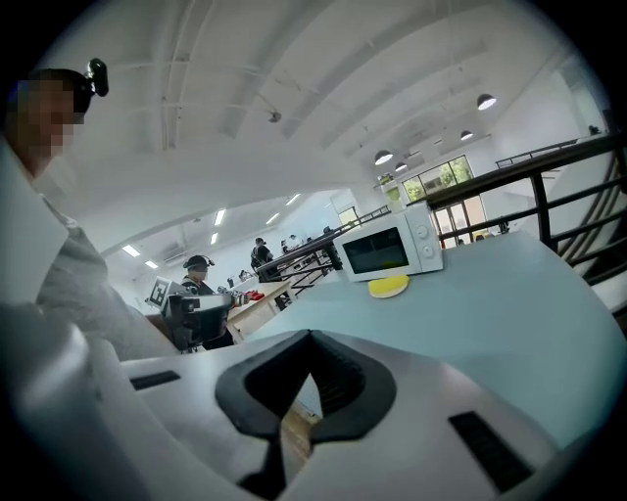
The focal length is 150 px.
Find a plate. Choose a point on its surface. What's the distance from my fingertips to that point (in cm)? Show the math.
Where the fingertips would meet: pixel (305, 323), depth ≈ 10.7 cm
Plate: pixel (388, 286), depth ≈ 52.1 cm
Forward = object depth - fingertip depth = 52.1 - 10.7 = 41.4 cm
Right of the fingertips ≈ 28.7 cm
Down from the fingertips ≈ 6.7 cm
Straight-line distance = sqrt(forward^2 + right^2 + down^2) = sqrt(41.4^2 + 28.7^2 + 6.7^2) = 50.8 cm
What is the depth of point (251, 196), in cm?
239.4
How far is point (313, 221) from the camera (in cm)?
566.3
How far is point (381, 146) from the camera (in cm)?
420.7
